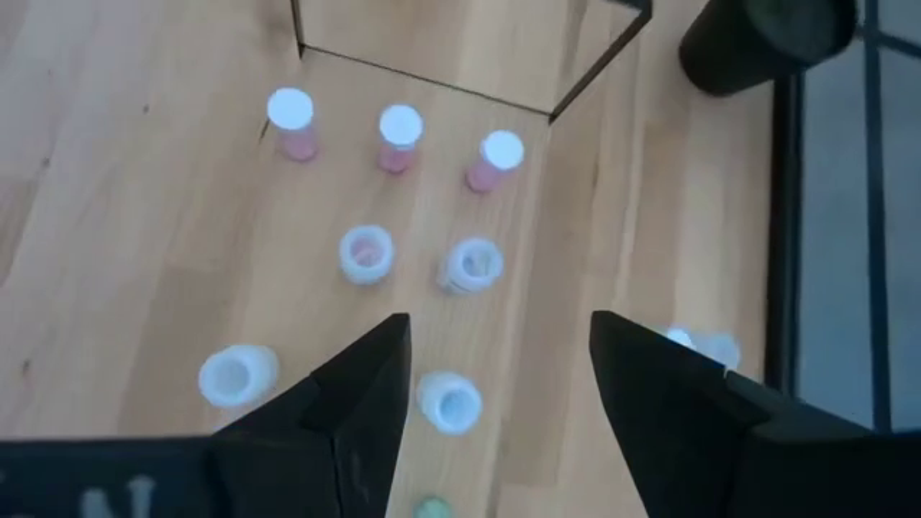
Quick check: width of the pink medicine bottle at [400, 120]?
I'd say 23 mm.
